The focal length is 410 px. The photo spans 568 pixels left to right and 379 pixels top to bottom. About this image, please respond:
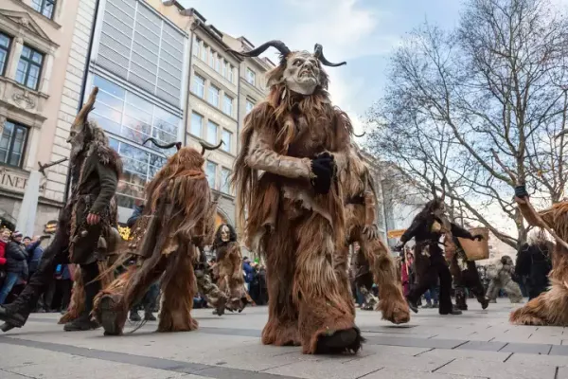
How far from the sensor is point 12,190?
48.7ft

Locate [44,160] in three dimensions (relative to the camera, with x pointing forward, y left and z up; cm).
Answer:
(1631, 940, 113)

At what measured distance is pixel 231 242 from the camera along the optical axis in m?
9.20

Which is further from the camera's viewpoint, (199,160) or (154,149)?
(154,149)

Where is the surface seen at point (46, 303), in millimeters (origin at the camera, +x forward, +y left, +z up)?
(9141, 5223, -2513)

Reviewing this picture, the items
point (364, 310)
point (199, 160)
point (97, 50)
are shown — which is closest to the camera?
point (199, 160)

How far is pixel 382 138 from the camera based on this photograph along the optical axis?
20.2m

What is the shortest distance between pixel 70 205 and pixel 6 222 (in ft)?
40.6

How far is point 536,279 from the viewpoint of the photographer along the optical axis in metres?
8.76

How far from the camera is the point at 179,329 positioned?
162 inches

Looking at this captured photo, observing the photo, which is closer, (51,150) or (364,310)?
(364,310)

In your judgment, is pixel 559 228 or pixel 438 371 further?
pixel 559 228

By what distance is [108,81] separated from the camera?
65.5 feet

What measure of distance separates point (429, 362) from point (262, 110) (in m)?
2.03

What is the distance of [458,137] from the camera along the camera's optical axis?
18734mm

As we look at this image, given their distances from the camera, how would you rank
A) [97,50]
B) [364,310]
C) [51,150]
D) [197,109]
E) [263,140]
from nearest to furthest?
1. [263,140]
2. [364,310]
3. [51,150]
4. [97,50]
5. [197,109]

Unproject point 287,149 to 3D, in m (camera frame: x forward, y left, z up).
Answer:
(3.10, -0.02, 0.30)

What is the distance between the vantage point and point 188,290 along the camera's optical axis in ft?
13.8

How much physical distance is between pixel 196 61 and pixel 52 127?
1245 centimetres

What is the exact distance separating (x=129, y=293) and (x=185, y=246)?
2.36 ft

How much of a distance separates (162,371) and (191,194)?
240 cm

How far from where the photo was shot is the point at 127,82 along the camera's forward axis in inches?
835

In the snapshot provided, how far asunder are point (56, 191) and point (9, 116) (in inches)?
126
